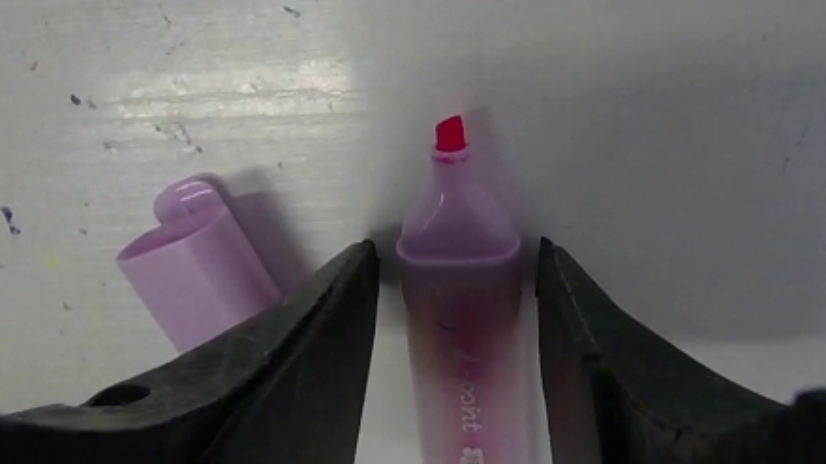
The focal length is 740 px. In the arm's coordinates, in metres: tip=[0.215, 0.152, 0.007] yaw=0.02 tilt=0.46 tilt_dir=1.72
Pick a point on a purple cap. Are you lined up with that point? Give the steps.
Purple cap: pixel (199, 262)
Spot straight below the gripper: (454, 264)
Offset right in the picture ≈ -0.046 m
Offset up in the picture ≈ 0.008 m
Picture right, in the arm's axes = (cos(yaw), sin(yaw)) = (cos(0.02), sin(0.02)) = (1.000, 0.020)
Picture up, in the arm's axes = (-sin(yaw), cos(yaw)) = (-0.020, 1.000)
Move = offset right * picture right + offset up * picture up = -0.046 * (1.000, 0.020) + 0.008 * (-0.020, 1.000) = (-0.046, 0.007) m
New position = tip + move = (0.215, 0.152) + (-0.046, 0.007) = (0.169, 0.159) m
Distance to move = sqrt((-0.046)^2 + 0.007^2) = 0.047 m
Lined up (within 0.02 m)? 0.047 >= 0.02, so no
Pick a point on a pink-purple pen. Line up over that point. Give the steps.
Pink-purple pen: pixel (462, 367)
Spot straight below the gripper: (454, 264)
Offset right in the picture ≈ 0.002 m
Offset up in the picture ≈ -0.018 m
Picture right, in the arm's axes = (cos(yaw), sin(yaw)) = (cos(0.02), sin(0.02)) = (1.000, 0.020)
Picture up, in the arm's axes = (-sin(yaw), cos(yaw)) = (-0.020, 1.000)
Move = offset right * picture right + offset up * picture up = 0.002 * (1.000, 0.020) + (-0.018) * (-0.020, 1.000) = (0.002, -0.018) m
New position = tip + move = (0.215, 0.152) + (0.002, -0.018) = (0.217, 0.134) m
Distance to move = sqrt(0.002^2 + (-0.018)^2) = 0.018 m
Lined up before the move (within 0.02 m)? 0.018 < 0.02, so yes
